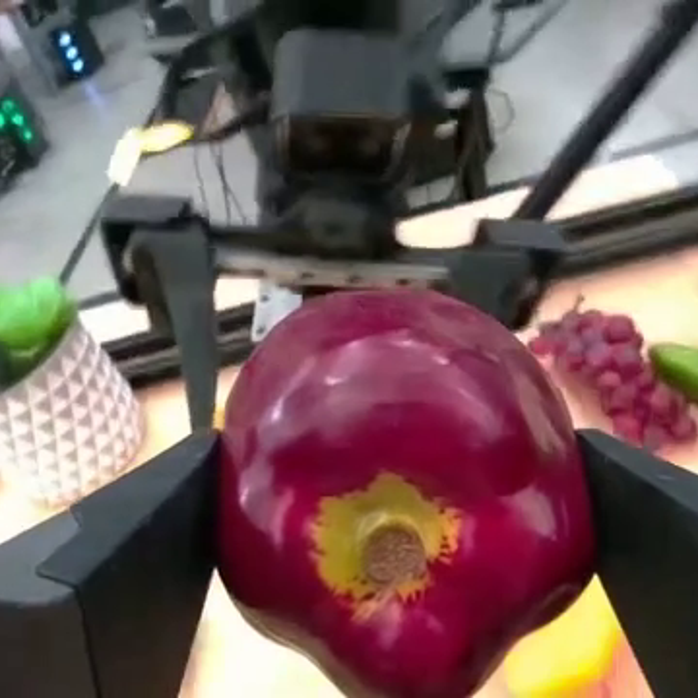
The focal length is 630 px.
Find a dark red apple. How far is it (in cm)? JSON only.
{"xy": [404, 534], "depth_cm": 7.9}
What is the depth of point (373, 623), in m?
0.078
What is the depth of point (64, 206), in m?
3.668
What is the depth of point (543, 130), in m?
2.653
